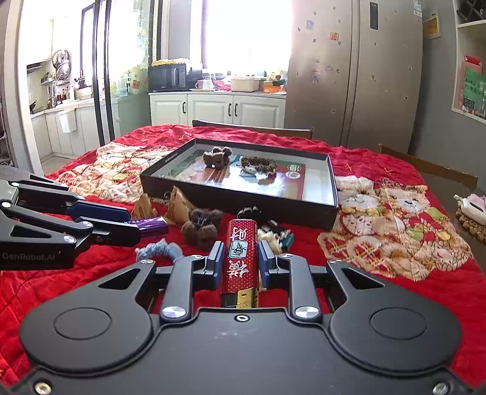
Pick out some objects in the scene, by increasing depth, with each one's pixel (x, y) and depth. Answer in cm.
- blue scrunchie: [172, 250], 24.5 cm
- brown fuzzy hair tie: [201, 231], 26.4 cm
- brown paper packet: [142, 209], 28.2 cm
- brown paper packet: [179, 207], 29.8 cm
- black rectangular tray: [322, 215], 29.8 cm
- brown fuzzy hair tie: [219, 157], 45.2 cm
- brown fuzzy hair tie: [260, 165], 47.3 cm
- wooden chair: [307, 133], 72.8 cm
- silver refrigerator: [354, 70], 114.0 cm
- white cabinet: [251, 111], 182.5 cm
- black microwave: [172, 77], 187.7 cm
- white cabinet: [216, 108], 189.6 cm
- white cabinet: [167, 109], 202.9 cm
- white cabinet: [86, 119], 214.5 cm

